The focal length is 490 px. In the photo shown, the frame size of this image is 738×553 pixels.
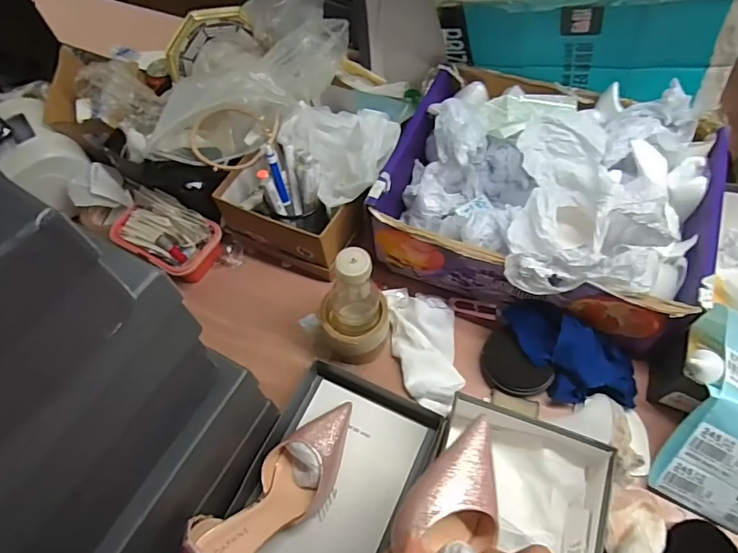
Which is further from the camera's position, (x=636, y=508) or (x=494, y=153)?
(x=494, y=153)

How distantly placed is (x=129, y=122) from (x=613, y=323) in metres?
0.775

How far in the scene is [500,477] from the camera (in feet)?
1.898

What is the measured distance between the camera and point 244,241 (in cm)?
76.6

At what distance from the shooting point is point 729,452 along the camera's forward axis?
1.695 feet

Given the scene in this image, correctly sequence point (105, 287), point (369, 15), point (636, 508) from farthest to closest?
point (369, 15), point (636, 508), point (105, 287)

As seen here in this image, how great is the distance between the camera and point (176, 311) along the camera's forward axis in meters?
0.356

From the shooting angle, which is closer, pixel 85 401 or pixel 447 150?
pixel 85 401

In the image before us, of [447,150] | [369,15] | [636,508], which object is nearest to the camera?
[636,508]

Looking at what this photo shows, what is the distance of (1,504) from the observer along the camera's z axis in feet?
0.947

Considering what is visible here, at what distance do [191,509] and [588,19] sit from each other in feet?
2.354

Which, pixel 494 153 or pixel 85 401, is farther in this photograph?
pixel 494 153

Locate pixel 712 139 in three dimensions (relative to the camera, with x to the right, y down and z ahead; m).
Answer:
(0.455, -0.181, 0.649)

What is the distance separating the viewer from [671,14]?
0.565 meters

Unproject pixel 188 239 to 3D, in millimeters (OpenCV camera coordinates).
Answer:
(-276, -56, 751)

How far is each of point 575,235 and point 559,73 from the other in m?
0.251

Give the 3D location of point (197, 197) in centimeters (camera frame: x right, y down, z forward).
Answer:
(-25.1, -11.6, 71.7)

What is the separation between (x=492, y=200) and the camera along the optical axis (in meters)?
0.704

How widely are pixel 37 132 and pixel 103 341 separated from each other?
2.122 ft

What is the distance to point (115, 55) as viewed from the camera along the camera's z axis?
0.832 metres

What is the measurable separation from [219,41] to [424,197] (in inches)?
18.11

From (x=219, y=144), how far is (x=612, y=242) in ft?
1.885

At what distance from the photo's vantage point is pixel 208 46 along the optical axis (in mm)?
817
